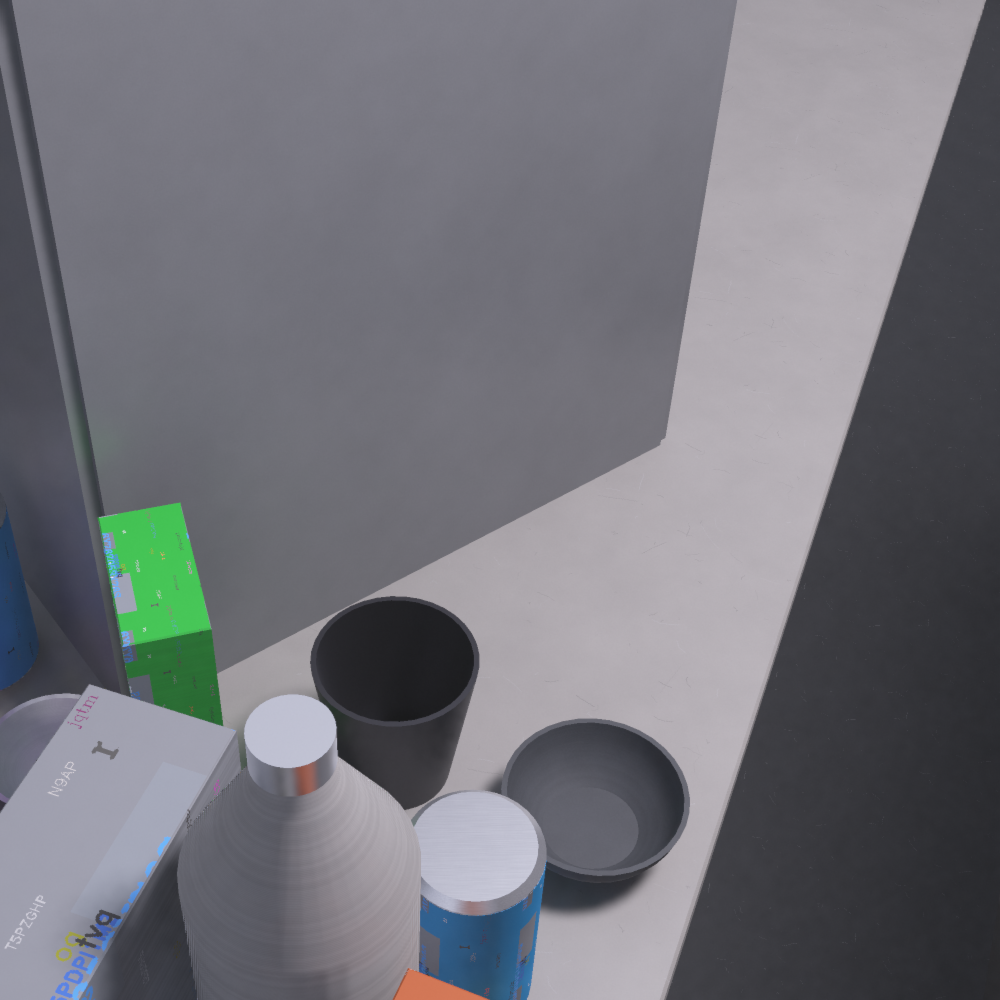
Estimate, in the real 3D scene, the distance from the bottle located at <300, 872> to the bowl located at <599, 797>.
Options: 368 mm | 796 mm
368 mm

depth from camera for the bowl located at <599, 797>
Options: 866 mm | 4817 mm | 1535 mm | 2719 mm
866 mm

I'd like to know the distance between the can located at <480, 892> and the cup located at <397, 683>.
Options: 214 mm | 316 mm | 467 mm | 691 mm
214 mm

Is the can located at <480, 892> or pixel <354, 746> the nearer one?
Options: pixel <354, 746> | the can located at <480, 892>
the can located at <480, 892>

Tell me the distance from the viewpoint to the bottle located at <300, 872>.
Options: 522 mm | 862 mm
522 mm

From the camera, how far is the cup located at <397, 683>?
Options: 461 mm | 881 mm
881 mm

